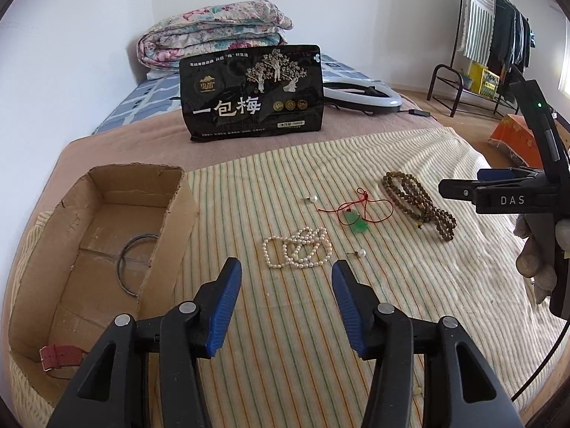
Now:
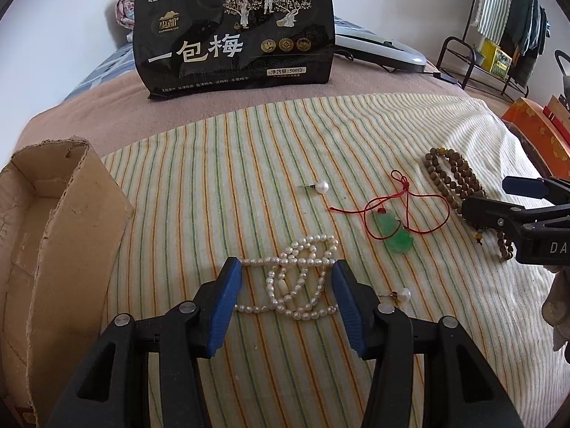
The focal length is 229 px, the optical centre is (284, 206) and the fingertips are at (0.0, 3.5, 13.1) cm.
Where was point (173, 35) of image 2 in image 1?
[210, 95]
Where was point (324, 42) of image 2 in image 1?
[316, 101]
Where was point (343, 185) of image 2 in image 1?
[326, 197]
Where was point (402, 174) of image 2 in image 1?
[364, 190]
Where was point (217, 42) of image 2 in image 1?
[242, 102]
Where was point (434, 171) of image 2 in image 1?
[388, 187]
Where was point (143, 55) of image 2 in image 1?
[188, 107]
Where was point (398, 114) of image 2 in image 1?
[368, 151]
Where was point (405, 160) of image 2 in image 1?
[368, 181]
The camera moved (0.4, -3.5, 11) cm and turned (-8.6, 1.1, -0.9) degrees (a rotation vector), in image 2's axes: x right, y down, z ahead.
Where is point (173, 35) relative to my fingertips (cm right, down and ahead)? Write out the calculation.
In image 1: (210, 95)
Lens distortion: too large to triangulate
Depth by eye ≈ 17.9 cm
Right of the camera ≈ -12.6 cm
Down from the camera ≈ -19.2 cm
Offset = (right, down, depth) - fingertips = (-12.6, -19.2, 17.9) - (0.0, 3.5, 13.1) = (-12.6, -22.7, 4.8) cm
Is that point where the fingertips would close? no
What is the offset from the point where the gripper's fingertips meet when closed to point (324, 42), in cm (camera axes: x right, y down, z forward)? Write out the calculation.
In image 1: (316, 101)
Lens distortion: too large to triangulate
Depth by eye ≈ 21.0 cm
Right of the camera ≈ 4.6 cm
Down from the camera ≈ -18.8 cm
Offset = (right, down, depth) - fingertips = (4.6, -18.8, 21.0) - (0.0, 3.5, 13.1) = (4.6, -22.3, 7.9) cm
Is that point where the fingertips would close? no
